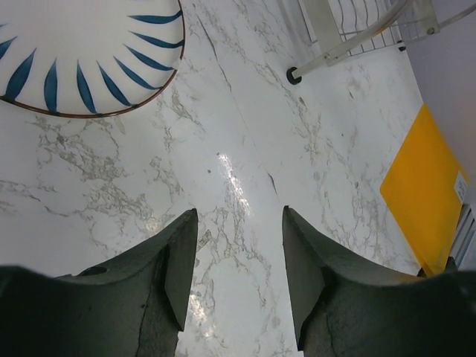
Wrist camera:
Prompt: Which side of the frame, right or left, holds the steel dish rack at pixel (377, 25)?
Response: right

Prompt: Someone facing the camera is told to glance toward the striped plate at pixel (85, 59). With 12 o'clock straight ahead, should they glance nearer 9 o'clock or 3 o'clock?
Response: 3 o'clock

